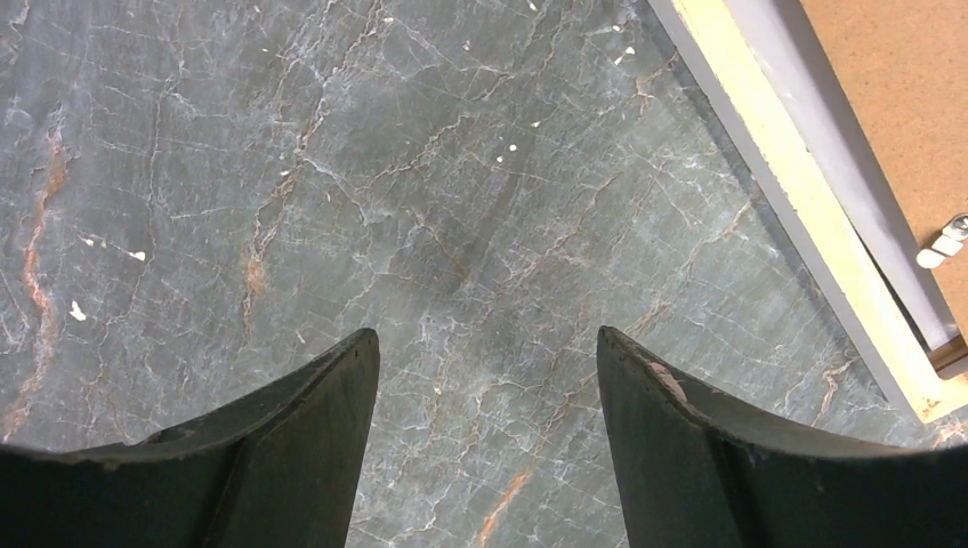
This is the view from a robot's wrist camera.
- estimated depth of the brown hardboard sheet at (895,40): 15.5 centimetres
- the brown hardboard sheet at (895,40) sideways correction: 13.1 centimetres right
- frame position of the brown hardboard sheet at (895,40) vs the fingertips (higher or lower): higher
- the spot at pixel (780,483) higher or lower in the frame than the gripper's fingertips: lower
